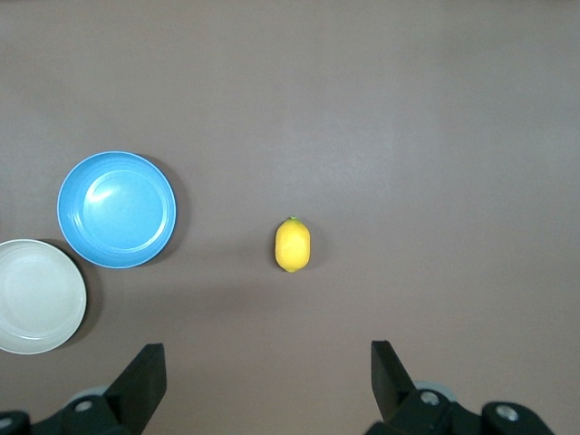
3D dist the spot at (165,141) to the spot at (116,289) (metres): 0.275
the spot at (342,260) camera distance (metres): 0.629
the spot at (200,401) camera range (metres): 0.634
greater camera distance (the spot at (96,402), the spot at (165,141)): spot at (165,141)
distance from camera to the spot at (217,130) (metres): 0.609
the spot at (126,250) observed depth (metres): 0.604
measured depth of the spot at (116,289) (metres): 0.618
